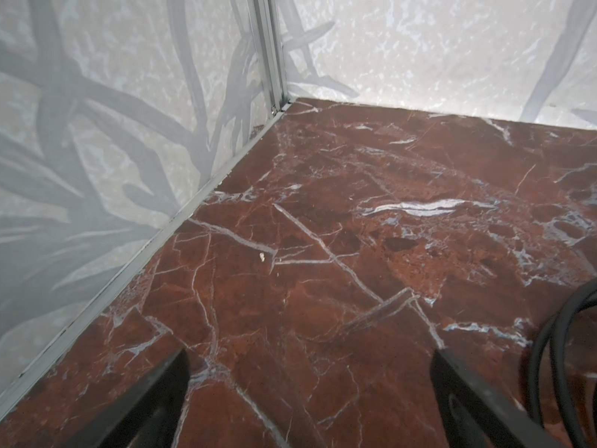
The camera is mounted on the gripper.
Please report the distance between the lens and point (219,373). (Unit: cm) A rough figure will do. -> 17 cm
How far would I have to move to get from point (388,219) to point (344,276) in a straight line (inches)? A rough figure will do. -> 3 in
